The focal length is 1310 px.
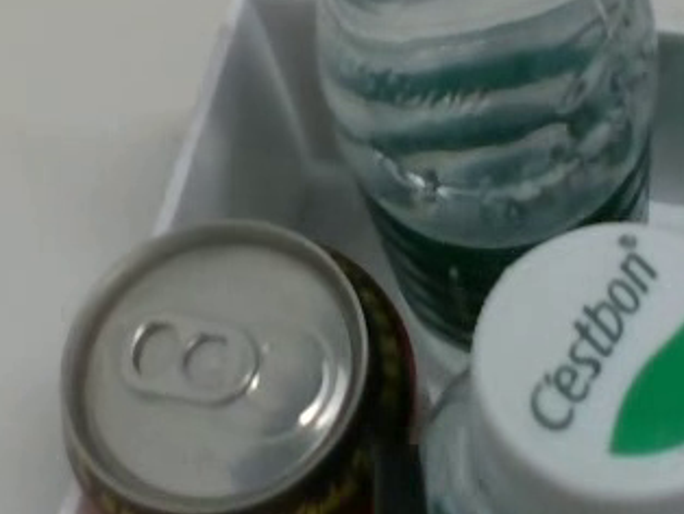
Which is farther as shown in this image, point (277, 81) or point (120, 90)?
point (120, 90)

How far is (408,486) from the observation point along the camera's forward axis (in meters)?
0.169

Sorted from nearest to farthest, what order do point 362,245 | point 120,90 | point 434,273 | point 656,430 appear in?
point 656,430 < point 434,273 < point 362,245 < point 120,90

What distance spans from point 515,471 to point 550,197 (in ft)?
0.314

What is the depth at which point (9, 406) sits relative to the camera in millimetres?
356

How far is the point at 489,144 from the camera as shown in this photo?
0.722 ft

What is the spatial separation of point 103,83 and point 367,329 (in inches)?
7.65

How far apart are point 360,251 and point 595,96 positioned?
5.63 inches

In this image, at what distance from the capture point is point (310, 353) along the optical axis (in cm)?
22.3

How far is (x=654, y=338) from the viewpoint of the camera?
147mm

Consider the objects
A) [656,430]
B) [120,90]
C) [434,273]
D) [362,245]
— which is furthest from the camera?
[120,90]

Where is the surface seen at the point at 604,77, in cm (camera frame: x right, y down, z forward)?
(4.2, -2.9, 21.5)

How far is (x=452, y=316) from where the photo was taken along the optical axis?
28.0 cm

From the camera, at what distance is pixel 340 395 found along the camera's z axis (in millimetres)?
220

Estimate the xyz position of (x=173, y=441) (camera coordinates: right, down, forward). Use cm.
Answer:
(-2.8, 3.1, 22.0)

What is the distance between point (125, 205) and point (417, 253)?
5.54 inches

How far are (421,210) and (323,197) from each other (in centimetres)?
12.3

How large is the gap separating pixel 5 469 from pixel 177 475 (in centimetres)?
14.5

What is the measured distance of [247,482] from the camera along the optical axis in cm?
21.5

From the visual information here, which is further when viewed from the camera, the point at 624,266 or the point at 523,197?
the point at 523,197

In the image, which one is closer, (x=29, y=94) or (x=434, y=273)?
(x=434, y=273)

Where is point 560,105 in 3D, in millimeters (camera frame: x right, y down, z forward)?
(35, -24, 215)

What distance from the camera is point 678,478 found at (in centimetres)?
13.8
